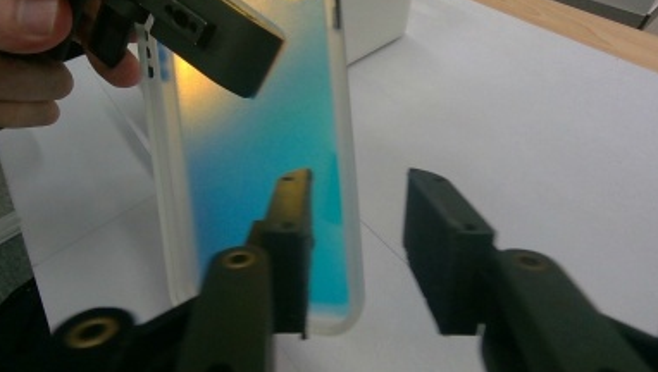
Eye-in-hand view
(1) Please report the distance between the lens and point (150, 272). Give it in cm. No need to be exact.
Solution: Somewhere near 25cm.
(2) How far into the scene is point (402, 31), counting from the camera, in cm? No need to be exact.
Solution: Somewhere near 39cm.
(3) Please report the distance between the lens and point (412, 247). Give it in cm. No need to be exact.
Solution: The camera is 10cm from point (412, 247).
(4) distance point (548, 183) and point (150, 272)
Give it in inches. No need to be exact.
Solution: ~11in
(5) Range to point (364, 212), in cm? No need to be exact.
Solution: About 27cm from the camera.
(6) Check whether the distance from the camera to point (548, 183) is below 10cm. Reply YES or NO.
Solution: NO
